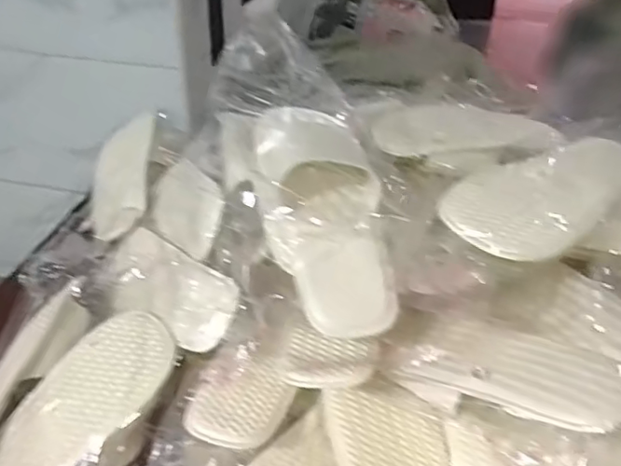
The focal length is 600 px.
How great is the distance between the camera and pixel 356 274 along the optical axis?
0.49 m

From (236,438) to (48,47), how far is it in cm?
185.0

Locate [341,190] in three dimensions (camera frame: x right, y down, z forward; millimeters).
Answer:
(28, -37, 529)

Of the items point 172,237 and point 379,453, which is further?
point 172,237

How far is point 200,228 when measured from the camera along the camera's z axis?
1.856 feet

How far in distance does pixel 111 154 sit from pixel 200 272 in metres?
0.35

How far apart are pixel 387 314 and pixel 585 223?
19.2 cm

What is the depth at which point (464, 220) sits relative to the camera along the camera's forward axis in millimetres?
496

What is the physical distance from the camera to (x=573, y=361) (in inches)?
16.79

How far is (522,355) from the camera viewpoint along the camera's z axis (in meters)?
0.44

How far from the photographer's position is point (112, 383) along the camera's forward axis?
0.54 metres

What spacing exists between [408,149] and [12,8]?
1717 millimetres

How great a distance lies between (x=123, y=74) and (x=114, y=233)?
1.59 m

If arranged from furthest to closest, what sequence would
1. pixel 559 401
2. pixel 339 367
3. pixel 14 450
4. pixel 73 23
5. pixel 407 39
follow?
pixel 407 39 > pixel 73 23 > pixel 14 450 > pixel 339 367 > pixel 559 401

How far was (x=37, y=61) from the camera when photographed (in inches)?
76.82

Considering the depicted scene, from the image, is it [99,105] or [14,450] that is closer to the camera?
[14,450]

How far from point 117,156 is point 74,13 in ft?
4.54

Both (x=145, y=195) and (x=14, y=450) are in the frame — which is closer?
(x=14, y=450)

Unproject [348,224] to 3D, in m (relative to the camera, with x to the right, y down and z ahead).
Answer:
(0.032, -0.007, 0.501)

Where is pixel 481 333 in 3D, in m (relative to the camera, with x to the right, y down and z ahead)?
(0.141, 0.082, 0.493)

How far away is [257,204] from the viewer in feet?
1.68

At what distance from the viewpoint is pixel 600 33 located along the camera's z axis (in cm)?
237.6

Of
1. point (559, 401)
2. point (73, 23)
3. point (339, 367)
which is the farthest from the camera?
point (73, 23)
